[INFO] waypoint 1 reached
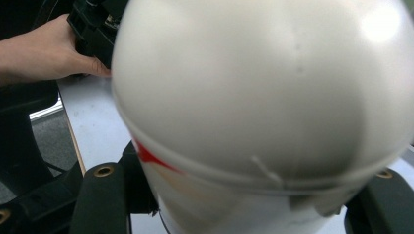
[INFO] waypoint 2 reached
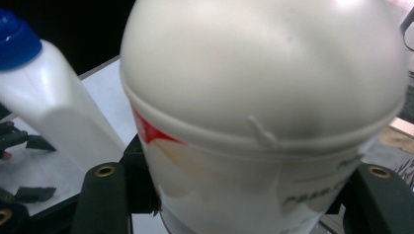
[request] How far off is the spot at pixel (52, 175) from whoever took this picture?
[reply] Roughly 31.7 cm.
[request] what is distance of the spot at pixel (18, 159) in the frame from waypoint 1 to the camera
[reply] Roughly 35.0 cm.
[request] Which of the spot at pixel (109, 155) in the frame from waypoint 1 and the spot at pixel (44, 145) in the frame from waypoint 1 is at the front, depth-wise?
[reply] The spot at pixel (109, 155) in the frame from waypoint 1.
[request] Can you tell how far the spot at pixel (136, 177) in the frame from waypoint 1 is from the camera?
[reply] Roughly 7.8 cm.
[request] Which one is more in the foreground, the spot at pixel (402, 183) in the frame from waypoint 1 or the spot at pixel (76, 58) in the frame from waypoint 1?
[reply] The spot at pixel (402, 183) in the frame from waypoint 1.
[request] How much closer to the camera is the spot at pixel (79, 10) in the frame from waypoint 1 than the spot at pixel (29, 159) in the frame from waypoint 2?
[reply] 11.5 cm.
